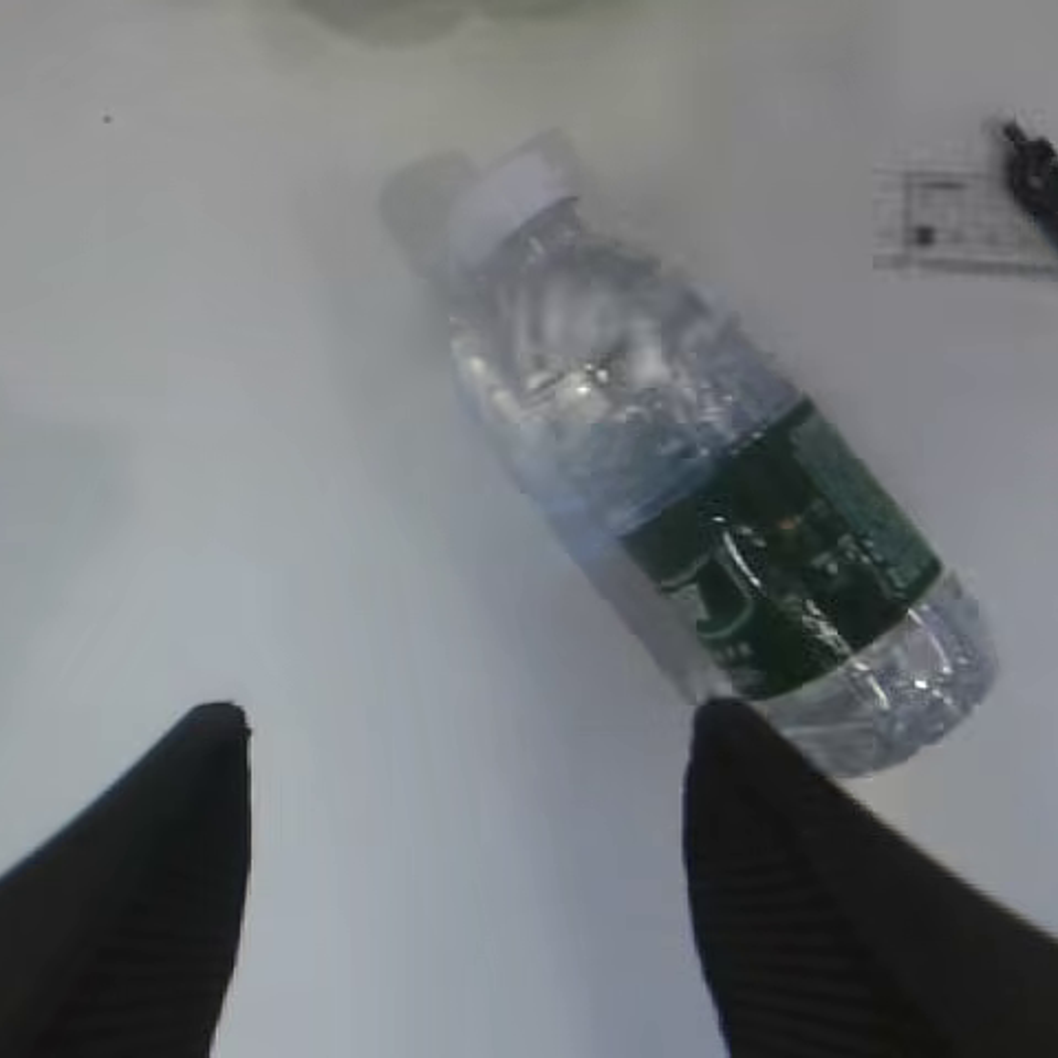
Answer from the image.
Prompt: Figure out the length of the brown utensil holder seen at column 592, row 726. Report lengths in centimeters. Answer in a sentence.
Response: I can't find the brown utensil holder in this picture.

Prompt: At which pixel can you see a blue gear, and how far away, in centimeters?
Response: I can't tell, because I don't see any blue gear.

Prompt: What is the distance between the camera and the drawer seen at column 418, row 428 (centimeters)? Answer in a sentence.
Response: I'd need a view that shows the drawer, and this one doesn't.

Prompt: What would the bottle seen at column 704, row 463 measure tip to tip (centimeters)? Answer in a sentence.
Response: I'd guess 20.3 centimetres.

